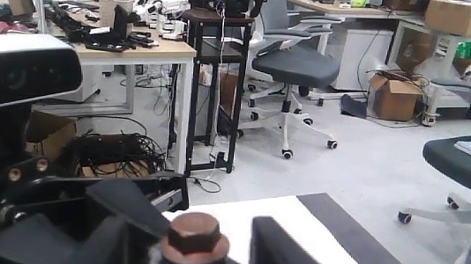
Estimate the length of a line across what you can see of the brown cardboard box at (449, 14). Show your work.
Actual size ≈ 21.4 cm
Opposite edges: (446, 33), (452, 0)
Size in the image = √((452 − 446)² + (33 − 0)²) = 34 px
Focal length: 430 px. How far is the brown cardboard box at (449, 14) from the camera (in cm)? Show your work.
Distance = focal length × actual size / size in the image = 430 × 21.4 / 34 = 270.6 cm
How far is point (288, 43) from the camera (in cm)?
279.7
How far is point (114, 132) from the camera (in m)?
2.63
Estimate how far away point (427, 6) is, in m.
3.27
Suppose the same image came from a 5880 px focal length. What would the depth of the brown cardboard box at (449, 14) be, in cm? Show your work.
Distance = focal length × actual size / size in the image = 5880 × 21.4 / 34 = 3700.9 cm
